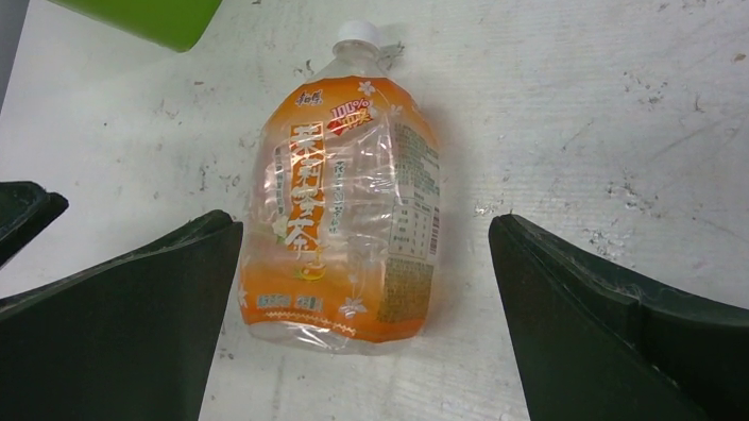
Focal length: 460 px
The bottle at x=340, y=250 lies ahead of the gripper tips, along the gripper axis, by 3.8cm.
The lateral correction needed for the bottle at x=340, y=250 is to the left.
